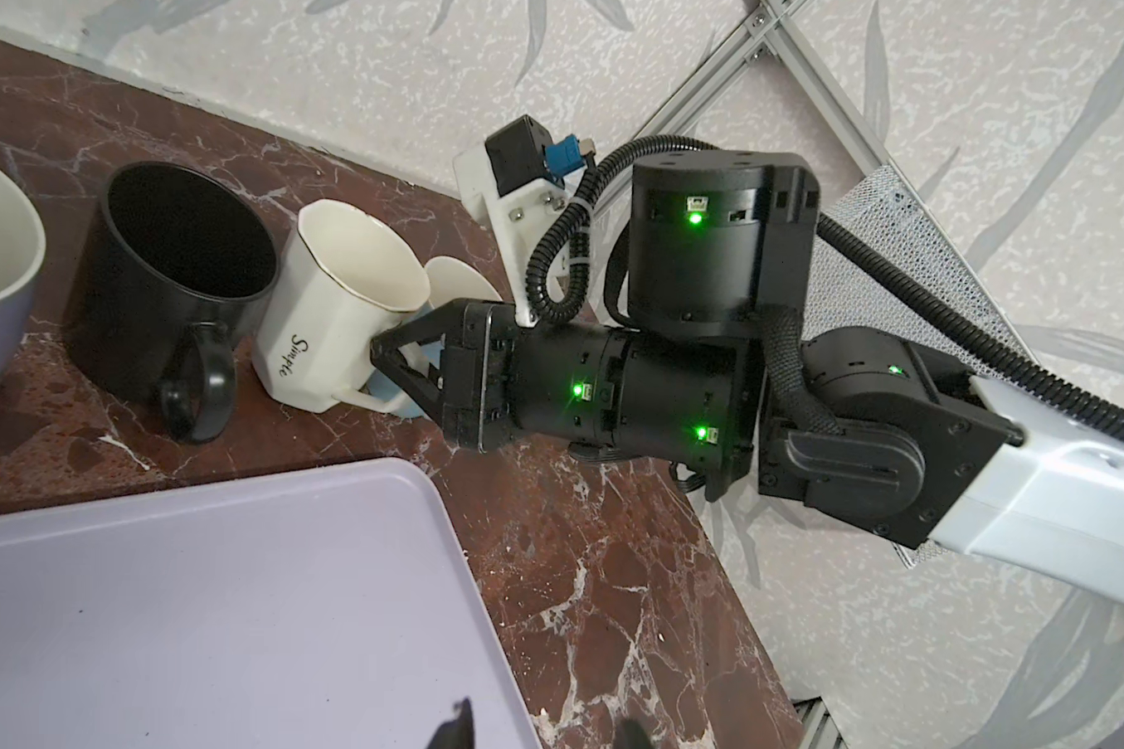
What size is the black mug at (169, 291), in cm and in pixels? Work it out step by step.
Physical size ~ 12.1 cm
Edges: (134, 401), (207, 178)
Size in pixels = sqrt((207 - 134)**2 + (401 - 178)**2) = 235 px
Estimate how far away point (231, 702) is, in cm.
27.8
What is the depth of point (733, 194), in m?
0.199
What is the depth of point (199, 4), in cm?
43.3
